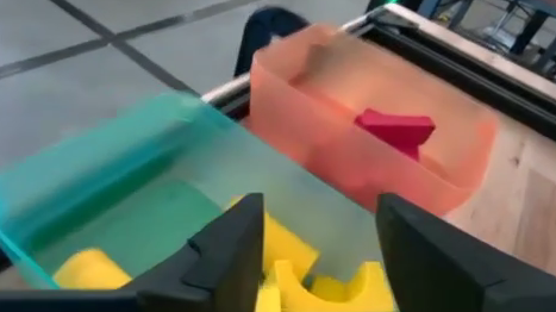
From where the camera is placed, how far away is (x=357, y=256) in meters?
0.229

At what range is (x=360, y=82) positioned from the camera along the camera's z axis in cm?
37.9

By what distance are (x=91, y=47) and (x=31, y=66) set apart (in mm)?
274

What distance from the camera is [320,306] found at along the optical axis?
0.182m

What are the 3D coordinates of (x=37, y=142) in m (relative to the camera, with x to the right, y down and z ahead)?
(-0.803, -0.046, 1.306)

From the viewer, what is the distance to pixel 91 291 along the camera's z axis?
0.037 metres

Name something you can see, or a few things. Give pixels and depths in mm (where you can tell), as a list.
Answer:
- translucent orange plastic bin [383, 160]: 261 mm
- yellow wooden blocks [300, 273]

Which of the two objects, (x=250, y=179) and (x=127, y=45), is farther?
(x=127, y=45)

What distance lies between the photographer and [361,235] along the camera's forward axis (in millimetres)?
223

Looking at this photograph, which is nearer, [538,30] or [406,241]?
[406,241]

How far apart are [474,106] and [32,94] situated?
1.575m

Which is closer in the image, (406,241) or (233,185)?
(406,241)

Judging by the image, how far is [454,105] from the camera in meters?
0.341

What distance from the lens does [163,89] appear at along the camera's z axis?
1661 millimetres

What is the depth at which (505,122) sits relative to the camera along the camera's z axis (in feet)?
1.456

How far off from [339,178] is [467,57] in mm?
337

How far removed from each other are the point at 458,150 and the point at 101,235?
11.54 inches

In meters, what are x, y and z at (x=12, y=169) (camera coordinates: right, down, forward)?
(-0.117, 0.006, 0.172)
